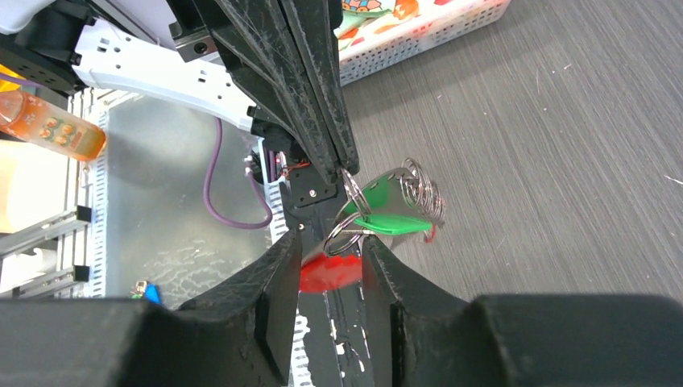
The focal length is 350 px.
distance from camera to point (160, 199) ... 24.5 in.
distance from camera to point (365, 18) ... 19.5 in.
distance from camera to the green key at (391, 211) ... 5.5 in.
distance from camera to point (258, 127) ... 16.9 in.
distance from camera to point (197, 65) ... 15.7 in.
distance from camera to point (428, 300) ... 3.0 in.
